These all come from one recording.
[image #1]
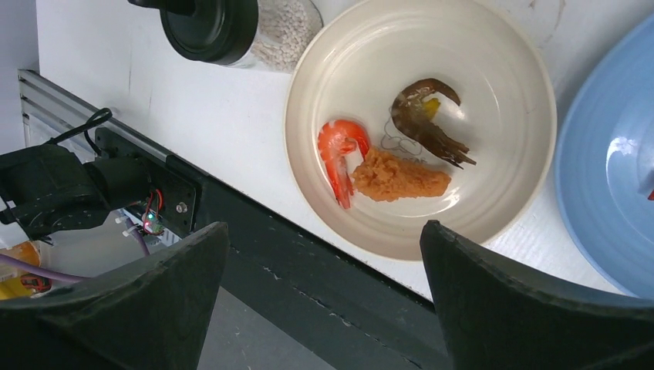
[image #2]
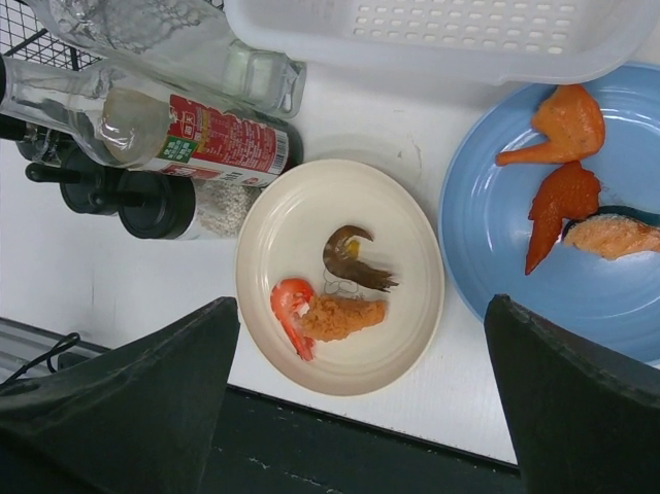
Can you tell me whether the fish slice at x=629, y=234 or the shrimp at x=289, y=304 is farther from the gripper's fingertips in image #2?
shrimp
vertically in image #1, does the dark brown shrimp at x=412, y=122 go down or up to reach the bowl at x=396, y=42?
up
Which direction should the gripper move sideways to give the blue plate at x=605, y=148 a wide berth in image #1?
left
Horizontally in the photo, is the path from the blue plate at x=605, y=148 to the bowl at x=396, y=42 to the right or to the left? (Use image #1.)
left
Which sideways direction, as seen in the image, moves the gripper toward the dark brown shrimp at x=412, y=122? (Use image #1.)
right
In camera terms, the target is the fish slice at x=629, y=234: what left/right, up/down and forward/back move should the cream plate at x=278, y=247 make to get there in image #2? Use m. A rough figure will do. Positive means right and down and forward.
(0.25, -0.01, -0.12)
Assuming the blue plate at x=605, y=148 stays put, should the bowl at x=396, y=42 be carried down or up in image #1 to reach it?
down
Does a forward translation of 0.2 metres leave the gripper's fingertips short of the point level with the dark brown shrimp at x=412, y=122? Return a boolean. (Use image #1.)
False
